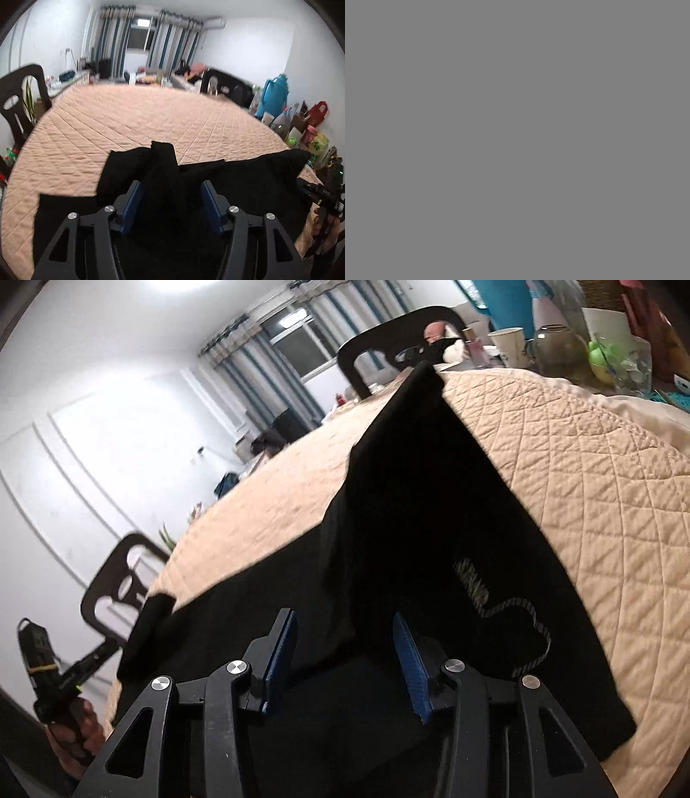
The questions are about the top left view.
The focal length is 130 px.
The distance between the lens and pixel (132, 45) is one hundred sixteen inches.
The white walls near (247, 53) is at a depth of seventy-two inches.
Between pixel (190, 110) and pixel (115, 43), the one that comes first in depth is pixel (190, 110).
In this image, pixel (268, 131) is behind pixel (186, 121) by roughly five inches.
